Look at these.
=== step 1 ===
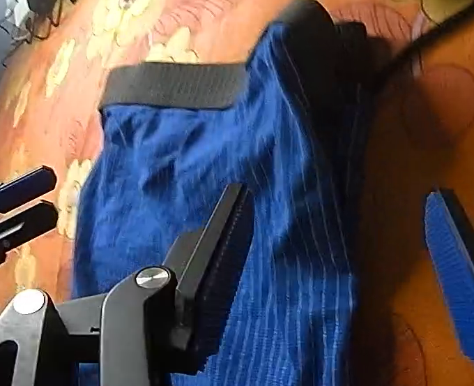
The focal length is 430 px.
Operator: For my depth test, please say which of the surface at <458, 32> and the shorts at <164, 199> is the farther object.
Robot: That's the shorts at <164, 199>.
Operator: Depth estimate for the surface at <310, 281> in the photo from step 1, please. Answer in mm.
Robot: I'd estimate 151 millimeters.
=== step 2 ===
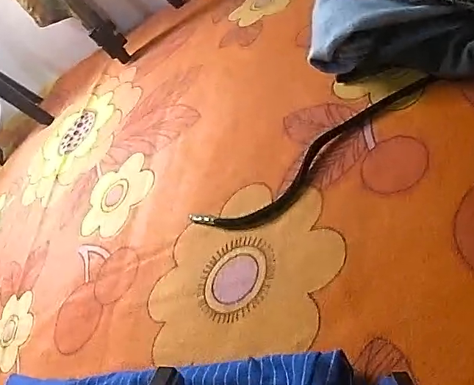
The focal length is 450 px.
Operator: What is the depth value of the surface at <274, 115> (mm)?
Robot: Somewhere near 261 millimeters.
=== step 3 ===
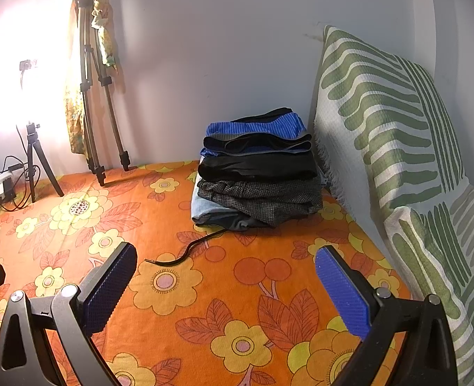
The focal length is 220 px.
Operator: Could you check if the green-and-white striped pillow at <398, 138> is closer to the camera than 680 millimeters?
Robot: Yep.
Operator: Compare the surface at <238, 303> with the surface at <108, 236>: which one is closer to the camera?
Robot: The surface at <238, 303> sits closer.
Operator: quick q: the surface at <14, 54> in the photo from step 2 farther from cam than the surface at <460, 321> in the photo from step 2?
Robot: Yep.
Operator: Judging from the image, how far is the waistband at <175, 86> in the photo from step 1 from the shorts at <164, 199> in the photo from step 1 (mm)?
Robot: Estimated: 63 millimeters.
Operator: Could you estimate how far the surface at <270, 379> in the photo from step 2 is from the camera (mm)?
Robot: 145 millimeters from the camera.
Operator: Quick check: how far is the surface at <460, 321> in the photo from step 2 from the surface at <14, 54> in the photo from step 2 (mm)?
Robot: Roughly 632 millimeters.
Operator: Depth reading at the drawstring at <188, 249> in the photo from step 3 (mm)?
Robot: Around 326 millimeters.
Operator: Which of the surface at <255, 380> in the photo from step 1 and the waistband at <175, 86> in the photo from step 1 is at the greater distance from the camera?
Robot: It would be the waistband at <175, 86> in the photo from step 1.
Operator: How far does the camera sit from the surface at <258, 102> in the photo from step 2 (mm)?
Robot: 277 millimeters or so.
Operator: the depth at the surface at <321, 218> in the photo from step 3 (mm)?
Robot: It's about 409 millimeters away.
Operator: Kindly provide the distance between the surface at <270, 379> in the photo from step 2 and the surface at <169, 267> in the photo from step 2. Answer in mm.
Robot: It comes to 105 millimeters.
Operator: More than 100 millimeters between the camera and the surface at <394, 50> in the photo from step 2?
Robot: Yep.
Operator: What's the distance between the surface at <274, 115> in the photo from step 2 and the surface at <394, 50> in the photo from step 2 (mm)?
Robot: Looks like 79 millimeters.
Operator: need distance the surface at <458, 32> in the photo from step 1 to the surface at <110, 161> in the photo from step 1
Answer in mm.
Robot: roughly 207 millimeters
